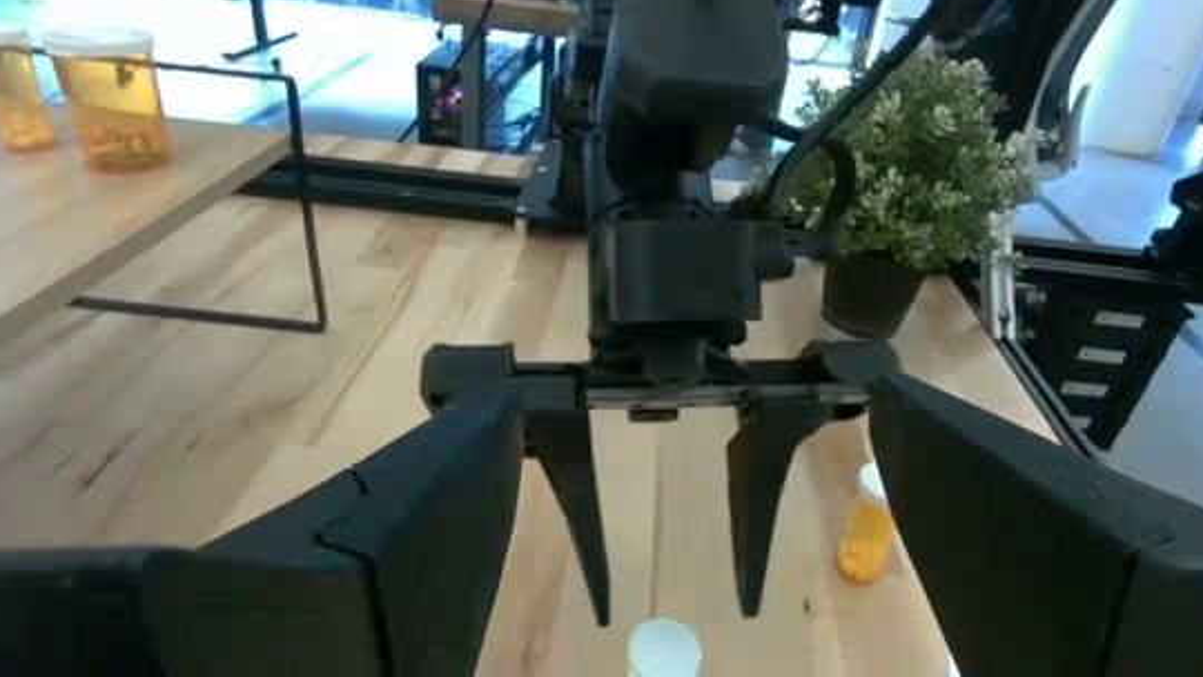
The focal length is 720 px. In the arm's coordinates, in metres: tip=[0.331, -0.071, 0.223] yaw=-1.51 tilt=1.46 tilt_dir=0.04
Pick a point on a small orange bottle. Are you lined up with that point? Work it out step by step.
Small orange bottle: at (869, 542)
Going straight down, the gripper lands: below the picture
Offset right in the picture: about 0.137 m
Offset up in the picture: about 0.178 m
Picture right, in the arm's axes = (cos(yaw), sin(yaw)) = (cos(-1.51), sin(-1.51)) = (0.061, -0.998)
Picture up, in the arm's axes = (-sin(yaw), cos(yaw)) = (0.998, 0.061)
Move = offset right * picture right + offset up * picture up = 0.137 * (0.061, -0.998) + 0.178 * (0.998, 0.061) = (0.186, -0.126) m
Target = tip + move = (0.331, -0.071) + (0.186, -0.126) = (0.517, -0.197) m
Distance to move = sqrt(0.186^2 + (-0.126)^2) = 0.225 m
Lined up (within 0.02 m)? 0.225 >= 0.02, so no
